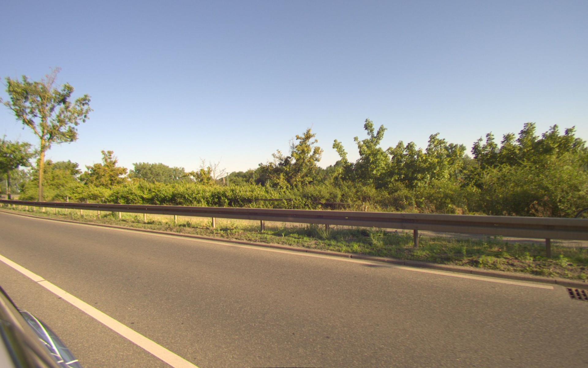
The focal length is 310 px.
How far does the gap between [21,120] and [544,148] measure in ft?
95.8

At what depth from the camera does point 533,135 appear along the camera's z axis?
11414 mm

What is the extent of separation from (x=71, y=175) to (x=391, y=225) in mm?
64547

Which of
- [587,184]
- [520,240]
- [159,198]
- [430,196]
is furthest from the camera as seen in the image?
[159,198]

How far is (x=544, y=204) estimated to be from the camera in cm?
813

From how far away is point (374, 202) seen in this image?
12.4 meters

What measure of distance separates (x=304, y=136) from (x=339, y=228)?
8419 mm

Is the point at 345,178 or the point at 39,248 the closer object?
the point at 39,248

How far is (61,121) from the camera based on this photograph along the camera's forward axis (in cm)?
2099

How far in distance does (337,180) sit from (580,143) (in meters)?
8.04

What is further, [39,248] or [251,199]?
[251,199]

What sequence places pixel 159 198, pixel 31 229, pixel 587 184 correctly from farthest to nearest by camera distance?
pixel 159 198 → pixel 31 229 → pixel 587 184

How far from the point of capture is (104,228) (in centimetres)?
1159

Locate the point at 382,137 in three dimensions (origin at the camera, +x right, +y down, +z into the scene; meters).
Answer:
(4.34, -2.04, 14.24)

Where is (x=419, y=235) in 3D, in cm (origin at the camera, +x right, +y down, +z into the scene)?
(289, 113, 680)

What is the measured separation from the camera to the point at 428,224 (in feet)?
17.8

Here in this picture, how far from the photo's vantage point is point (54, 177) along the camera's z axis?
4368 cm

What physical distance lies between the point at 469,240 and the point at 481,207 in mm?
3567

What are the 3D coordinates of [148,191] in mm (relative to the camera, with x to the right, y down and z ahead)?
(-9188, 530, 19999)

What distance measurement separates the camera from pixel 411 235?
6.57 metres

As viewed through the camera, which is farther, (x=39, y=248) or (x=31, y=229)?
(x=31, y=229)

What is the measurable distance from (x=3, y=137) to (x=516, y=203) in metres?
48.4

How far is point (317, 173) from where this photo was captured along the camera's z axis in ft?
53.1
